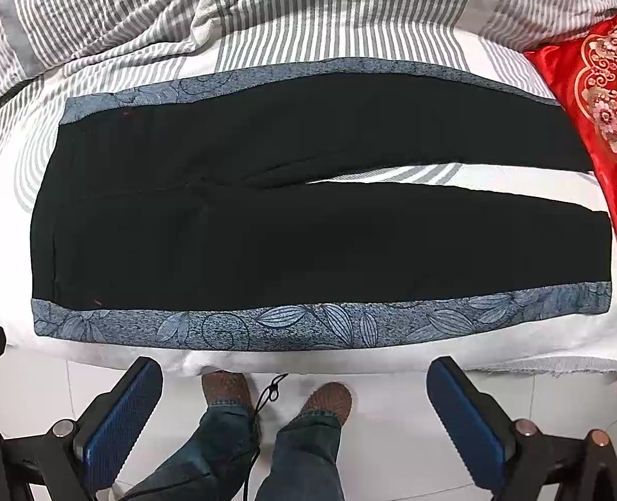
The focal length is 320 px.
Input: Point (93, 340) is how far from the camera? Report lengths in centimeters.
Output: 31.0cm
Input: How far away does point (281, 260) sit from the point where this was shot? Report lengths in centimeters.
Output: 31.4cm
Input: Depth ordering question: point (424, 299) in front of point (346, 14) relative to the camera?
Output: yes
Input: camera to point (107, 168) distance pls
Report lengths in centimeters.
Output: 33.4cm
